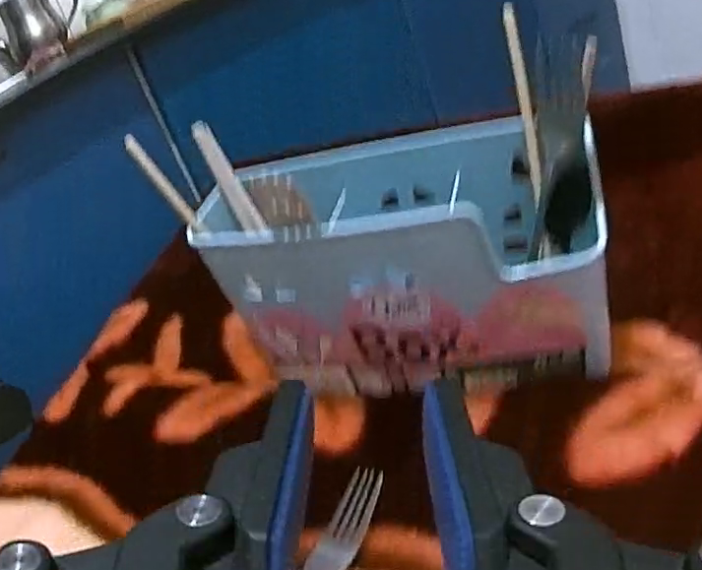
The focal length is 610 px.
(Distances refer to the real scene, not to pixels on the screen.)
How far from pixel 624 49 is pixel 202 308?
1480 millimetres

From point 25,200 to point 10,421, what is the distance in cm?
58.2

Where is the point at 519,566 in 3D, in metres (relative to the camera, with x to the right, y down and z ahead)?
(0.023, 0.039, 0.074)

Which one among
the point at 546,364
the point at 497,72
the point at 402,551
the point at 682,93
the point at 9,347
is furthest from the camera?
the point at 497,72

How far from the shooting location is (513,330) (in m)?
0.265

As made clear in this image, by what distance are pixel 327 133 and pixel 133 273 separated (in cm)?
37.0

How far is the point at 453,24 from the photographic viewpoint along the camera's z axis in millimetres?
1032

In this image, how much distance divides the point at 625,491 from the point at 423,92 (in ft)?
3.024

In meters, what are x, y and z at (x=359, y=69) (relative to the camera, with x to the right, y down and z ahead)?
(0.014, -0.347, 0.934)

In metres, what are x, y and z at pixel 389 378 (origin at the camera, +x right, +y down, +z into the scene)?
(0.019, 0.048, 0.306)

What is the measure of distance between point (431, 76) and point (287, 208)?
86.8 cm

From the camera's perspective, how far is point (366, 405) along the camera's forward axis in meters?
0.309

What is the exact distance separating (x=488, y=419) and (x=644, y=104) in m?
0.338

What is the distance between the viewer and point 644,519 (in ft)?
0.662

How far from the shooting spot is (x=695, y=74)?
1335mm

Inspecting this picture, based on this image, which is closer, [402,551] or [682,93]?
[402,551]

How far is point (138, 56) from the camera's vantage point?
2.328 ft

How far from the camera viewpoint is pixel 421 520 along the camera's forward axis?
0.789 feet

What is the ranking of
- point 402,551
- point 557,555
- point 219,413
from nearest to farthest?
point 557,555 → point 402,551 → point 219,413

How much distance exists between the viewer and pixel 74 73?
66.2cm

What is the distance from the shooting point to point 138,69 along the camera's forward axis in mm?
714

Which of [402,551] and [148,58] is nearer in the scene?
[402,551]

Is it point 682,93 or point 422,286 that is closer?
point 422,286
